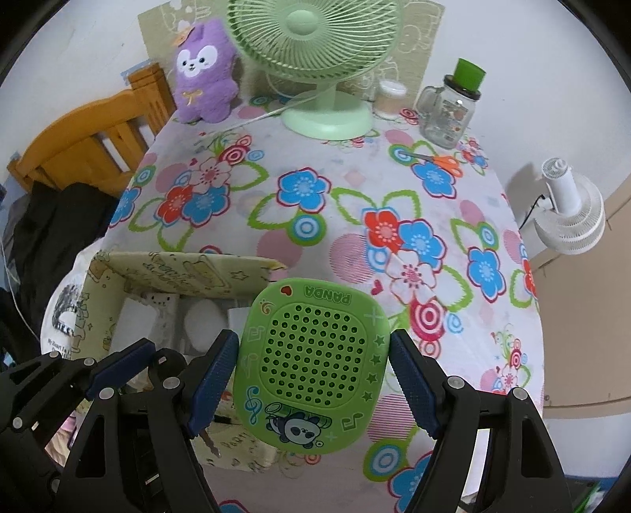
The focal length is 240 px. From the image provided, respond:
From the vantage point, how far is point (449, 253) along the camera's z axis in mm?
293

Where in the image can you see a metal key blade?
(209, 442)

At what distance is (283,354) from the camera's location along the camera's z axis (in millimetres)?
111

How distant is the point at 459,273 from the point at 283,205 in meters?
0.252

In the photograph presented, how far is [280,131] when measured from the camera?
375 mm

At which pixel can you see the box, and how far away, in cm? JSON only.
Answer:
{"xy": [177, 268], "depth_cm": 18.2}

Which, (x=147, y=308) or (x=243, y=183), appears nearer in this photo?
(x=147, y=308)

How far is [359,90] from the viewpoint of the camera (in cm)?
42.0

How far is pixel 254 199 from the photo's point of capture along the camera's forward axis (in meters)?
0.314

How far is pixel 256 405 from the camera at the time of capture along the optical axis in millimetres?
103

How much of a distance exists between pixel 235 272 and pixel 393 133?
0.394 meters

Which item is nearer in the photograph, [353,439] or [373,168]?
[353,439]

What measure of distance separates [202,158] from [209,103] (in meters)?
0.125

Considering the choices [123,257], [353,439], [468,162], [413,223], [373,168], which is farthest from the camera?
[468,162]

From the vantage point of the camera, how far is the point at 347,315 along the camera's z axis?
11.6 cm

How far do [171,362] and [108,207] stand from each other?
854mm

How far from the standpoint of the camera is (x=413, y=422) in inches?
8.39

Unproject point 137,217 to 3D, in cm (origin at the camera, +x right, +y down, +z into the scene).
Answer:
(-27.5, -8.2, 30.0)

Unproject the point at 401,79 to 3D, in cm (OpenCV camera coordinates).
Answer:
(18.8, -40.9, 37.6)
